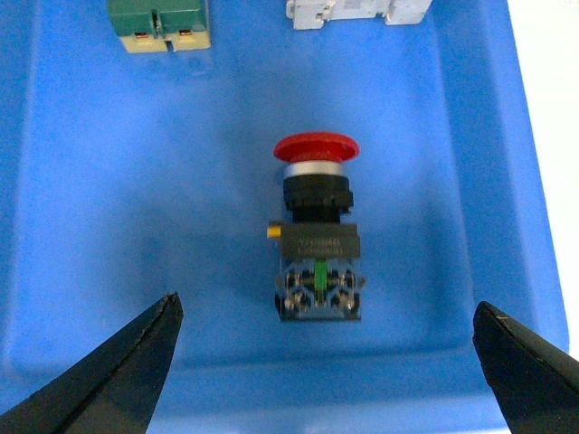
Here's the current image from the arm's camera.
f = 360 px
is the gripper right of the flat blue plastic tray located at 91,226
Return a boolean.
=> true
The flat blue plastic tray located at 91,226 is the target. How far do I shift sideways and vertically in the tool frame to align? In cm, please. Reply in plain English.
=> Move 10.6 centimetres left and 2.1 centimetres down.
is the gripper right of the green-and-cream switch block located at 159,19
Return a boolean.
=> true
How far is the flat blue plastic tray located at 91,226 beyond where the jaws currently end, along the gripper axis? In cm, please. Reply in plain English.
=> 7.5 centimetres along the approach axis.
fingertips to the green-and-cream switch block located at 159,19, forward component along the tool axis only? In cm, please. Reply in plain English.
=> Around 11.6 centimetres forward.
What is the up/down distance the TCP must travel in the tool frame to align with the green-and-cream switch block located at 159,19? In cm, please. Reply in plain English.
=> Target offset 6.8 centimetres up.
